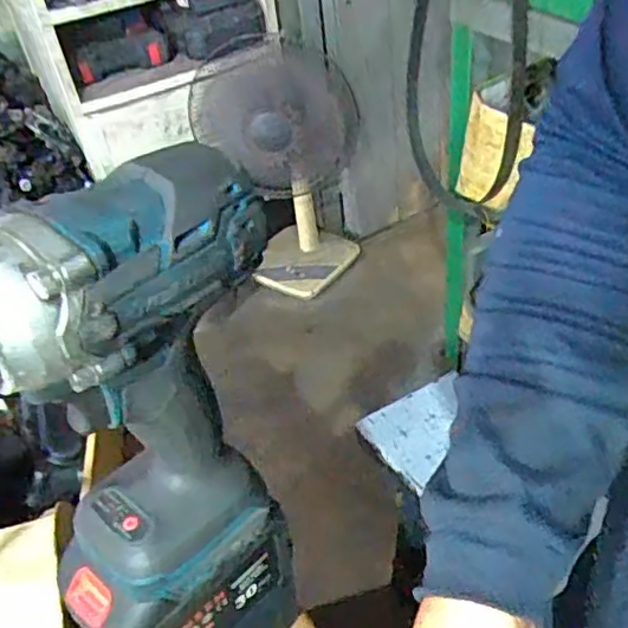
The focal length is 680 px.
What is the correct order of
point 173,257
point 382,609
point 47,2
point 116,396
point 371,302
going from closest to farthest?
point 173,257, point 116,396, point 382,609, point 47,2, point 371,302

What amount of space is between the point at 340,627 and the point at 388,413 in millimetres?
524

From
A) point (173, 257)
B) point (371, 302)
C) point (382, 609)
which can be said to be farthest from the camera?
point (371, 302)

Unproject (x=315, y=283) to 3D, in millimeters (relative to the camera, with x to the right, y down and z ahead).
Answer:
(5, -92, 2103)

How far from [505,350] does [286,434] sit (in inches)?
55.62

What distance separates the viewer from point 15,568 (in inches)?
17.67

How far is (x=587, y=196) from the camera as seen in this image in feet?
1.004

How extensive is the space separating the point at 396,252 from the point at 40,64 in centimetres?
108.3

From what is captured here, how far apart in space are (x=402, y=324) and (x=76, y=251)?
177.7 cm

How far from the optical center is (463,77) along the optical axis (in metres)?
1.145

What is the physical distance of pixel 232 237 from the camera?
274mm

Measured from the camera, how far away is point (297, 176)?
6.344 ft

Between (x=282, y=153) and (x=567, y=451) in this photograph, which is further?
(x=282, y=153)

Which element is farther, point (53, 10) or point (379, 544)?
point (53, 10)

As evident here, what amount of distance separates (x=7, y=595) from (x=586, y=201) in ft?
1.368

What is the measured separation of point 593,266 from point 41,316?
226 millimetres

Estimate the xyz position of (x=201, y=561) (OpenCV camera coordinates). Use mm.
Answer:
(-57, 125, 344)

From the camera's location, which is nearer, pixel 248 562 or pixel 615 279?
pixel 615 279

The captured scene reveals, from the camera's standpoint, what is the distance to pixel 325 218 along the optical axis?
221.8cm

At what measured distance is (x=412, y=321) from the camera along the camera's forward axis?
6.516ft

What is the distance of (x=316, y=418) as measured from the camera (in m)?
1.739

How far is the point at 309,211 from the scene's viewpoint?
2.084 meters

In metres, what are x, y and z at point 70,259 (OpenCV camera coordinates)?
(-0.081, -0.018, 0.234)
